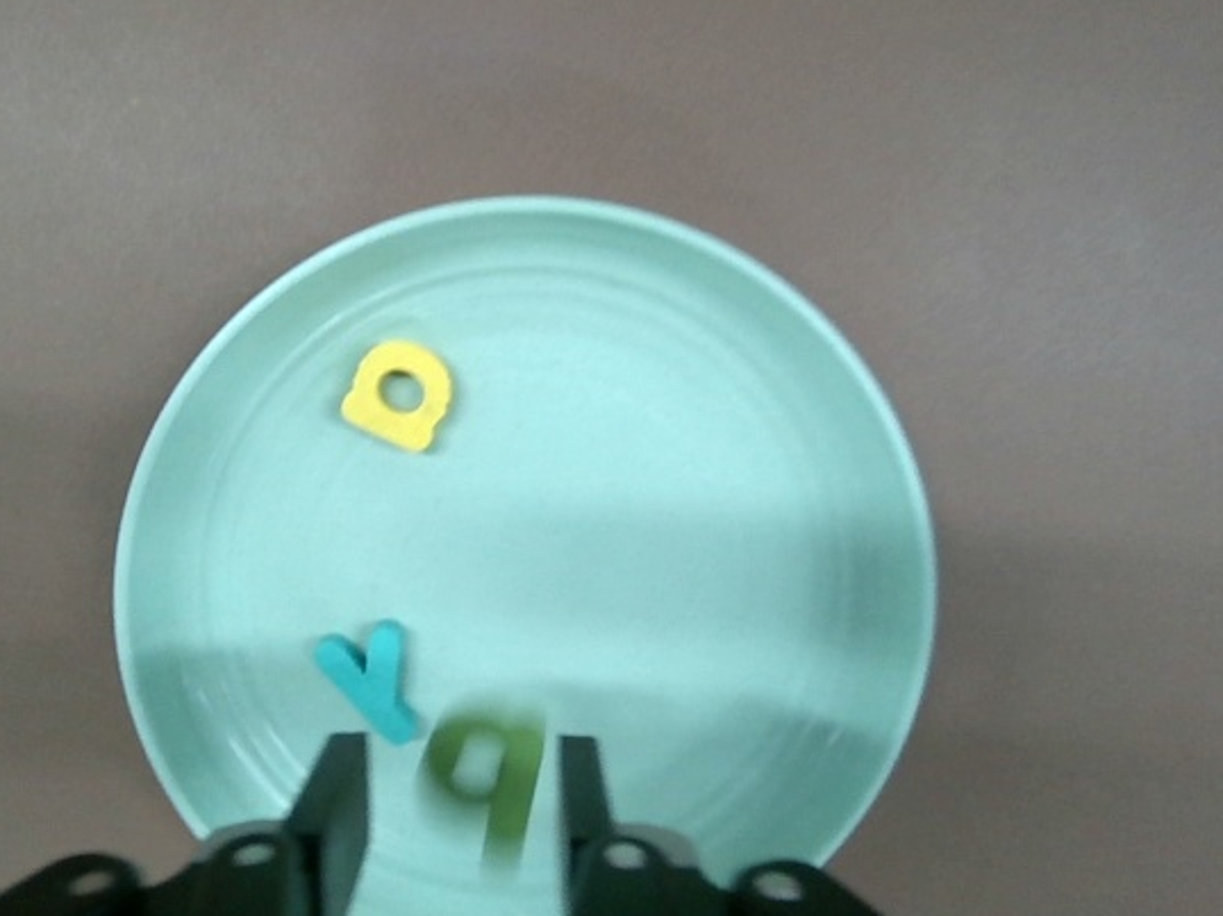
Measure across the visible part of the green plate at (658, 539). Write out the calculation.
Real size ~ 19.6 cm
Edge pixels: (145, 741), (892, 414)
Size in pixels = sqrt((892 - 145)**2 + (741 - 414)**2) = 815 px
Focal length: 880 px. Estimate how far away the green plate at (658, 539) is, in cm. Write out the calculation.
Distance = focal length * real size / size in pixels = 880 * 19.6 / 815 = 21.2 cm
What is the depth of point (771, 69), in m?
0.222
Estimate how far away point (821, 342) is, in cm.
20.5
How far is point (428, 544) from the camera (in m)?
0.229
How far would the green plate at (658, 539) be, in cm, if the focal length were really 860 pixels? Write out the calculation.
Distance = focal length * real size / size in pixels = 860 * 19.6 / 815 = 20.7 cm
